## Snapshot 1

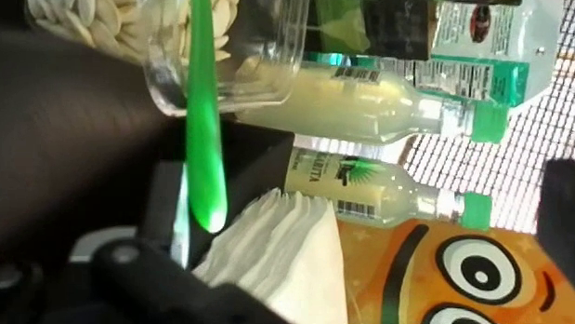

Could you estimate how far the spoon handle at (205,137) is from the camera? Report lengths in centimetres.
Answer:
19.6
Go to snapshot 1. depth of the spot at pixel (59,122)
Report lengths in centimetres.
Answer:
26.3
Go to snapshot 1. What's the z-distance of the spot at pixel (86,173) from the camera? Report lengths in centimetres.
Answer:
28.9
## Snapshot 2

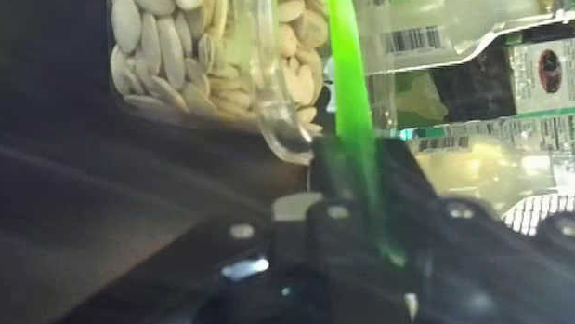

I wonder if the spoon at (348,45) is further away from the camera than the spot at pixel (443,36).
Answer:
nope
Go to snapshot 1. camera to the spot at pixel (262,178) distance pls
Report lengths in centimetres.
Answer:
40.3
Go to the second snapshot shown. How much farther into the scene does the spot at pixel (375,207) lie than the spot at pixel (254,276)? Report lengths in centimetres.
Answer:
2.1
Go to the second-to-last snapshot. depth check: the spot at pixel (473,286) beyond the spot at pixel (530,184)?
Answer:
nope
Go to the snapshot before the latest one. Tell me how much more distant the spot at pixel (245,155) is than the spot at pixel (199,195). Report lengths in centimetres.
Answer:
21.1
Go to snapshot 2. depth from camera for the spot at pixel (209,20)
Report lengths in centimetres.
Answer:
21.1
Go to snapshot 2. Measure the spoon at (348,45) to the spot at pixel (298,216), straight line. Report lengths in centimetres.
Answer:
6.1
